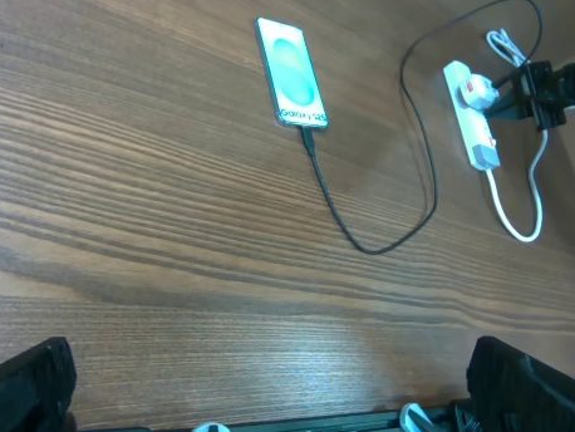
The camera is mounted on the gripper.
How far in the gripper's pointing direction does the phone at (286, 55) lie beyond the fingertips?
About 44.7 centimetres.
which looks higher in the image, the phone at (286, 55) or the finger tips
The phone at (286, 55).
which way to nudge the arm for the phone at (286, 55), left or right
Right.
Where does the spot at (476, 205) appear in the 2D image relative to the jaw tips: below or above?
Above.
